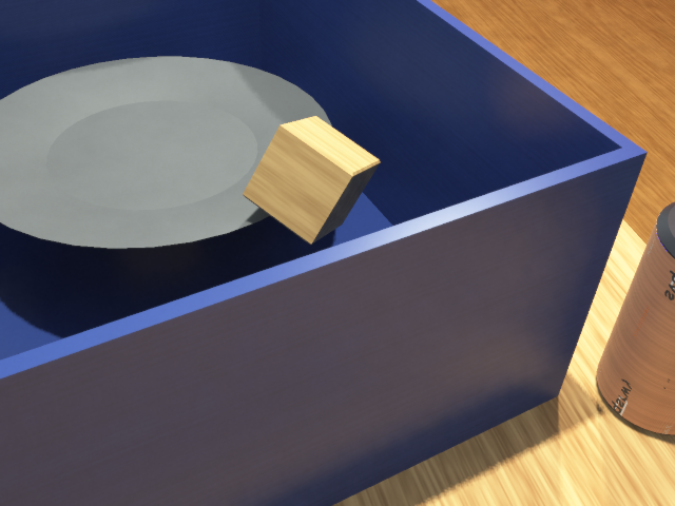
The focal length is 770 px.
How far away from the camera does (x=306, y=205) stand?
0.404 metres

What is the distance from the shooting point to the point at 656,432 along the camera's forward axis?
42.1cm

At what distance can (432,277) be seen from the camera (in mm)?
308

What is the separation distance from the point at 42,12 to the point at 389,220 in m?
0.294

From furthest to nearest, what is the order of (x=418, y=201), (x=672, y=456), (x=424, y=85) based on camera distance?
(x=418, y=201), (x=424, y=85), (x=672, y=456)

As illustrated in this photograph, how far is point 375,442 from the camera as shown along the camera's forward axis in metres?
0.369

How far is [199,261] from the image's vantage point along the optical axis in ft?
1.681

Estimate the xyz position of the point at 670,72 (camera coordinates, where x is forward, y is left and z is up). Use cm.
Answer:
(231.2, -100.2, 54.4)

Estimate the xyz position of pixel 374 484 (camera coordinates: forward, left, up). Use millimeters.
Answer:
(397, -19, -120)

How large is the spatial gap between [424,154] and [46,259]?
257 mm

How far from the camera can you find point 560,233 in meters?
0.335

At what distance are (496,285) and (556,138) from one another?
8.3cm

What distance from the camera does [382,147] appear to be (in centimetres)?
52.4

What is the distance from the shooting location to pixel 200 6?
0.616 metres

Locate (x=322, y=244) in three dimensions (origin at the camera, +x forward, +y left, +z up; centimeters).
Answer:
(53.0, 1.1, 0.6)

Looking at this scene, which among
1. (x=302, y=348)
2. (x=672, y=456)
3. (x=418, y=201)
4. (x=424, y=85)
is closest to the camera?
(x=302, y=348)

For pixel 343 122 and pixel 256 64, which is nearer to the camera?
pixel 343 122

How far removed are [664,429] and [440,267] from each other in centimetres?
19.9

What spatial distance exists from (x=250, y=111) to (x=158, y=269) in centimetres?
12.9

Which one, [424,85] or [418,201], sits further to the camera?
[418,201]

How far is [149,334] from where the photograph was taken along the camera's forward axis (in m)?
0.248

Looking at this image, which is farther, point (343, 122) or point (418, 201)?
point (343, 122)

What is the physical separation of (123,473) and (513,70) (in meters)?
0.257
